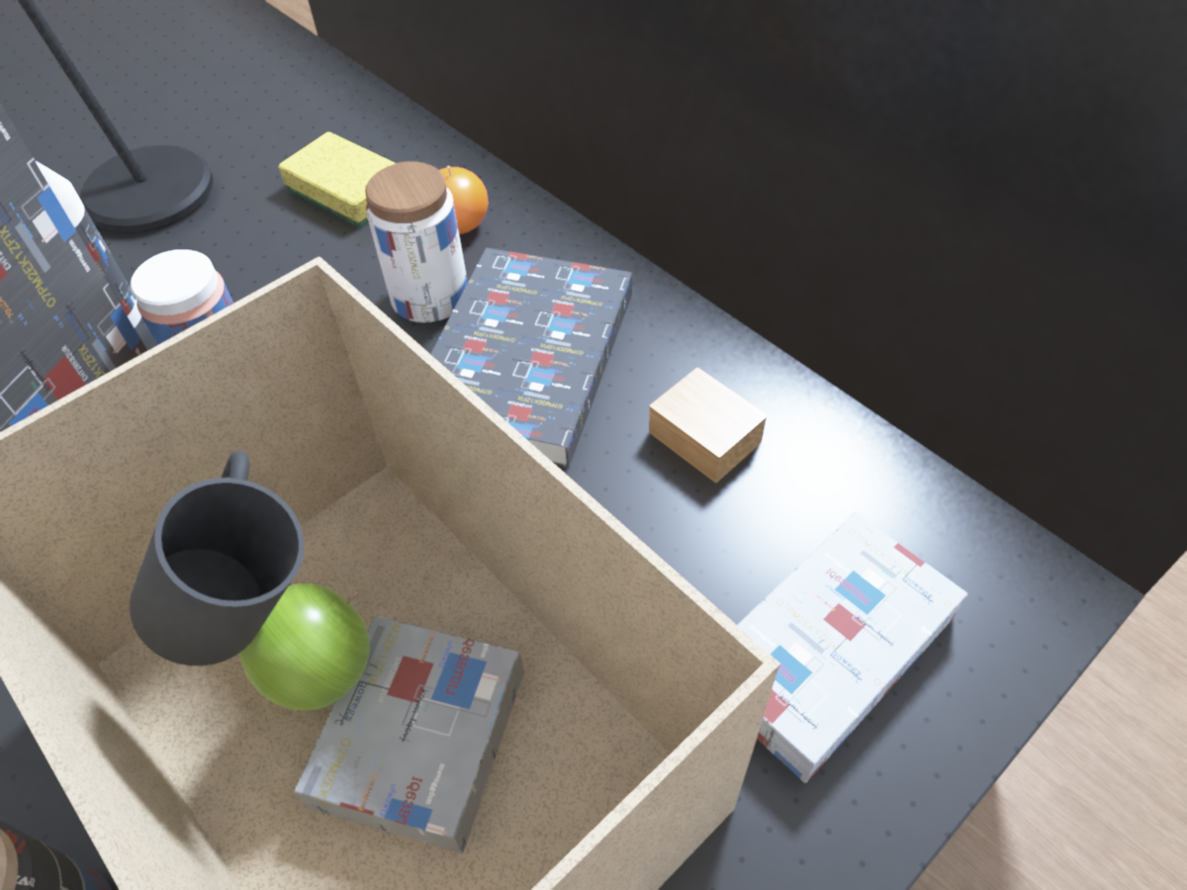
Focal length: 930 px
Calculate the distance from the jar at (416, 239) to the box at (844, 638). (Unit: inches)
About 18.3 inches
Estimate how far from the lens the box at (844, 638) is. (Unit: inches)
About 24.3 inches
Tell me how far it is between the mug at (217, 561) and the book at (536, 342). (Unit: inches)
About 13.4 inches
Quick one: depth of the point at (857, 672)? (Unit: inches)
About 23.7 inches
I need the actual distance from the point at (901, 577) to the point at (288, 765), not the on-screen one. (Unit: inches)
About 17.1 inches
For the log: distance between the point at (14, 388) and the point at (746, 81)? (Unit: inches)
About 28.5 inches
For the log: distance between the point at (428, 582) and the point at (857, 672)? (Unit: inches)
About 12.2 inches
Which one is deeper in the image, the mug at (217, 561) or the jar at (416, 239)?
The jar
